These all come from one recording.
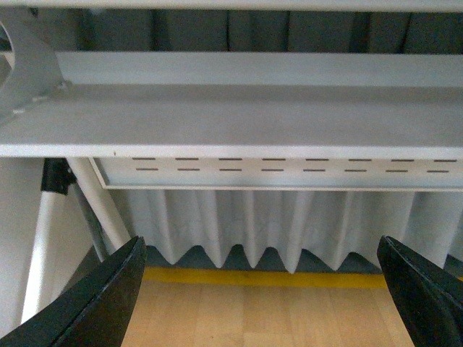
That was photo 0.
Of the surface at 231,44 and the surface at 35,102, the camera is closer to the surface at 35,102.
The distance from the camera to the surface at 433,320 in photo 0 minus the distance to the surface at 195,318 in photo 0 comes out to -666 millimetres.
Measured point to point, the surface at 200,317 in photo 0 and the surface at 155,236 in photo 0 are 237 millimetres apart.
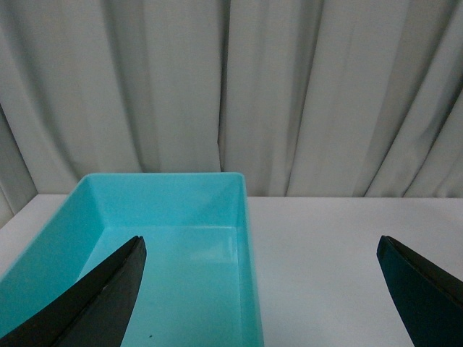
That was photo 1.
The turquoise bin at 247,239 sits 328 millimetres from the camera.
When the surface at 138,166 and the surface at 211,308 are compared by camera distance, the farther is the surface at 138,166.
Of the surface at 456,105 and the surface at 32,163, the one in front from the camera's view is the surface at 456,105.
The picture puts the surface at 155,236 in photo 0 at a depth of 762 millimetres.
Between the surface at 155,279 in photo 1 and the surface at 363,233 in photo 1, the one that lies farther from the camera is the surface at 363,233 in photo 1.
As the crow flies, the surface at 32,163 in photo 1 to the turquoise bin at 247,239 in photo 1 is 449 millimetres.
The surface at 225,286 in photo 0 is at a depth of 836 millimetres.
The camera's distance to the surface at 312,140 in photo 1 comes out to 486 millimetres.
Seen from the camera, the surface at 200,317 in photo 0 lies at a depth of 745 millimetres.
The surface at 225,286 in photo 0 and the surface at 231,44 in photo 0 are 638 millimetres apart.
